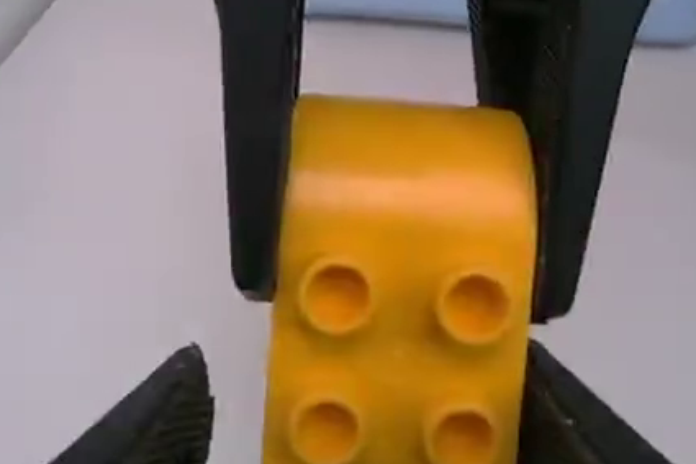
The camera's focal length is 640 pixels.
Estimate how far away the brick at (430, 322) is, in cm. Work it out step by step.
True span ≈ 3.1 cm
Edge pixels: (272, 309), (527, 330)
Span in pixels = √((527 − 272)² + (330 − 309)²) = 256 px
Distance from the camera = focal length × true span ÷ span in pixels = 640 × 3.1 ÷ 256 = 7.8 cm
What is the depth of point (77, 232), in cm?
39.7
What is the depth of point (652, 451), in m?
0.062
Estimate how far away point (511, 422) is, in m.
0.078
